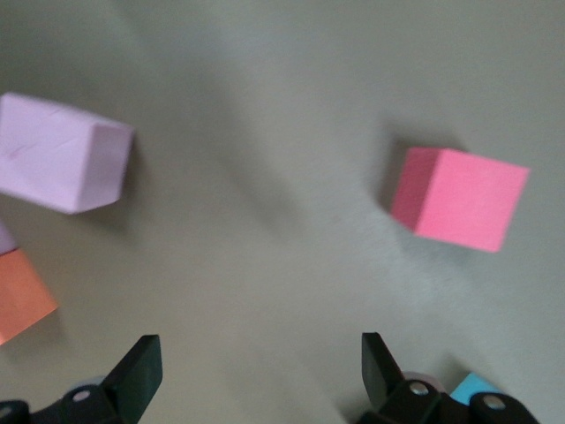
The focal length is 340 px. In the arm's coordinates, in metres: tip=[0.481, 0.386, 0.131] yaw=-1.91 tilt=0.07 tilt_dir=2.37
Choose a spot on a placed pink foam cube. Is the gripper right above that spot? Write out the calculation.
Placed pink foam cube: at (455, 196)
Where the gripper would land: (275, 254)
Offset right in the image ~ 0.122 m
Offset up in the image ~ 0.058 m
Image right, in the arm's axes = (cos(yaw), sin(yaw)) = (cos(-1.91), sin(-1.91)) = (-0.333, -0.943)
Image up, in the arm's axes = (-sin(yaw), cos(yaw)) = (0.943, -0.333)
Move = offset right * image right + offset up * image up = 0.122 * (-0.333, -0.943) + 0.058 * (0.943, -0.333) = (0.014, -0.134) m
Target = tip + move = (0.481, 0.386) + (0.014, -0.134) = (0.495, 0.252) m
Distance to move = sqrt(0.014**2 + (-0.134)**2) = 0.135 m
Lined up (within 0.02 m)? 0.135 >= 0.02, so no
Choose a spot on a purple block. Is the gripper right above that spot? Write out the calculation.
Purple block: at (9, 245)
Where the gripper would land: (275, 254)
Offset right in the image ~ -0.226 m
Offset up in the image ~ 0.012 m
Image right, in the arm's axes = (cos(yaw), sin(yaw)) = (cos(-1.91), sin(-1.91)) = (-0.333, -0.943)
Image up, in the arm's axes = (-sin(yaw), cos(yaw)) = (0.943, -0.333)
Move = offset right * image right + offset up * image up = -0.226 * (-0.333, -0.943) + 0.012 * (0.943, -0.333) = (0.087, 0.209) m
Target = tip + move = (0.481, 0.386) + (0.087, 0.209) = (0.568, 0.595) m
Distance to move = sqrt(0.087**2 + 0.209**2) = 0.226 m
Lined up (within 0.02 m)? 0.226 >= 0.02, so no
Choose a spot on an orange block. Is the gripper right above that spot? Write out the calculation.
Orange block: at (26, 300)
Where the gripper would land: (275, 254)
Offset right in the image ~ -0.205 m
Offset up in the image ~ -0.032 m
Image right, in the arm's axes = (cos(yaw), sin(yaw)) = (cos(-1.91), sin(-1.91)) = (-0.333, -0.943)
Image up, in the arm's axes = (-sin(yaw), cos(yaw)) = (0.943, -0.333)
Move = offset right * image right + offset up * image up = -0.205 * (-0.333, -0.943) + (-0.032) * (0.943, -0.333) = (0.038, 0.204) m
Target = tip + move = (0.481, 0.386) + (0.038, 0.204) = (0.519, 0.590) m
Distance to move = sqrt(0.038**2 + 0.204**2) = 0.208 m
Lined up (within 0.02 m)? 0.208 >= 0.02, so no
